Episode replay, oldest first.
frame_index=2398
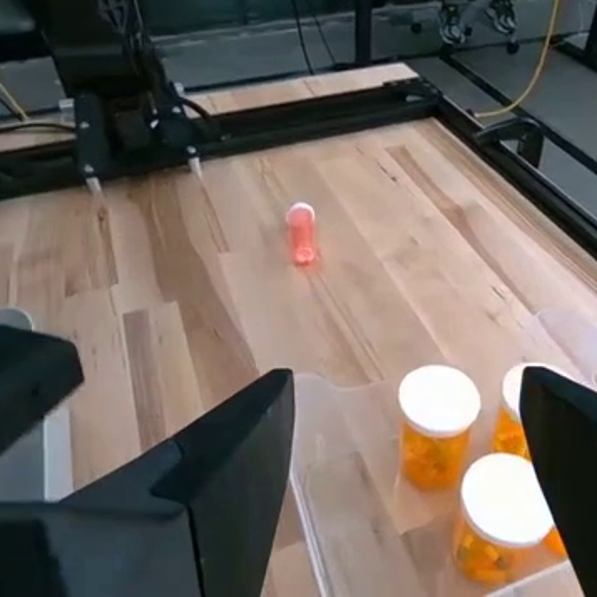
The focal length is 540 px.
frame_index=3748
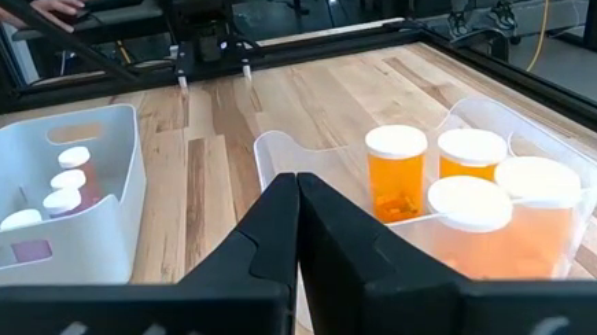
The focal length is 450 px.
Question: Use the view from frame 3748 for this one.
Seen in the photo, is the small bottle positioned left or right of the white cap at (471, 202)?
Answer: left

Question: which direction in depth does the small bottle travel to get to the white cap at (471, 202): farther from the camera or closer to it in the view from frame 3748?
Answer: closer

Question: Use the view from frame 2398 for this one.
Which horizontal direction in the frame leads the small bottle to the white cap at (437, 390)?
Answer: right

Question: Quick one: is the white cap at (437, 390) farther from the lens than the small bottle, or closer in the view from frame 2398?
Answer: closer

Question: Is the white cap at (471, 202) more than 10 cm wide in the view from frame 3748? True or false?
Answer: false

